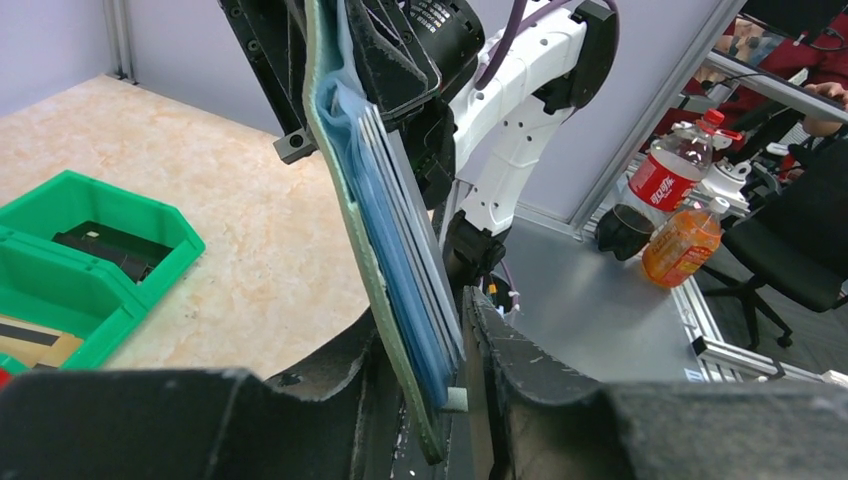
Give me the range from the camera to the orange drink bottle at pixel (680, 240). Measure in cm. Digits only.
84.2

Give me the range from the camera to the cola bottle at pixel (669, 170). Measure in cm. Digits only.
78.4

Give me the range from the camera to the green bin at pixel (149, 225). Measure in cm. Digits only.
55.8

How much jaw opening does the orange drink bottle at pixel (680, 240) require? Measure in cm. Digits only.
10.5

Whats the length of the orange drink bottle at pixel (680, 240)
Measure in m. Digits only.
0.205

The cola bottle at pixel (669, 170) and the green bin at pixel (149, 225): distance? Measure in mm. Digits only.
840

